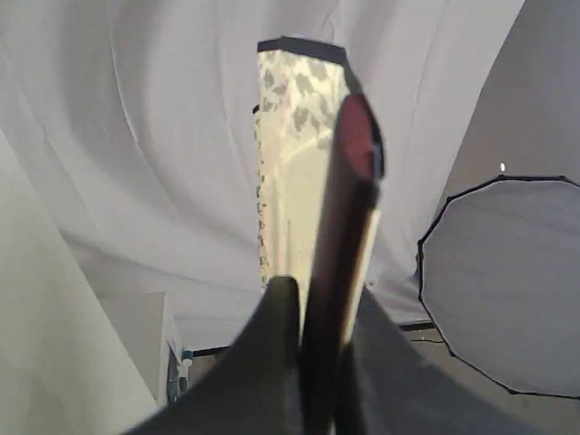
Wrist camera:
Query: Depth of the round diffuser panel located at 542,284 from the viewer, in meters? Leave out the unit.
Result: 2.16
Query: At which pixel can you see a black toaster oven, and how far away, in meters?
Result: Not found
